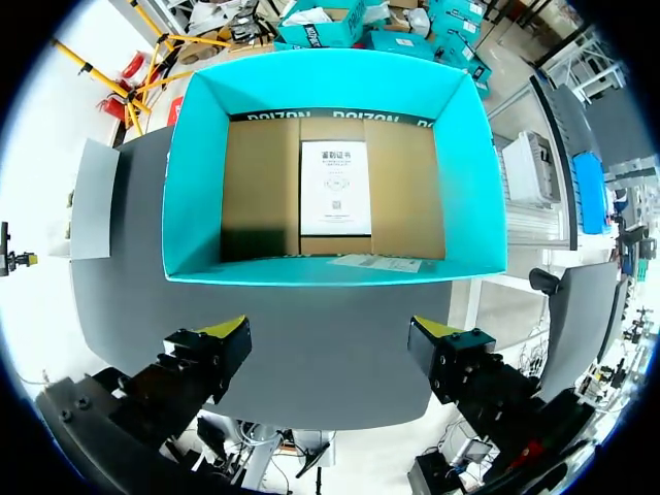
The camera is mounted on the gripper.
Give the range difference of the spot at pixel 367,155 relative to the spot at pixel 343,70. 11.8 centimeters
distance camera the spot at pixel 454,139 28.0 centimeters
Looking at this photo, is the spot at pixel 330,206 or the spot at pixel 196,255 farther from where the picture was taken? The spot at pixel 330,206
Can you tell if the spot at pixel 329,340 is more than 20 centimeters away from the camera? Write 1 for yes and 0 for no. 1
How far away does the spot at pixel 254,222 sit from the point where this was shot? 34.5 centimeters
Distance of the spot at pixel 330,206 relative to the spot at pixel 196,255? 21.9 centimeters
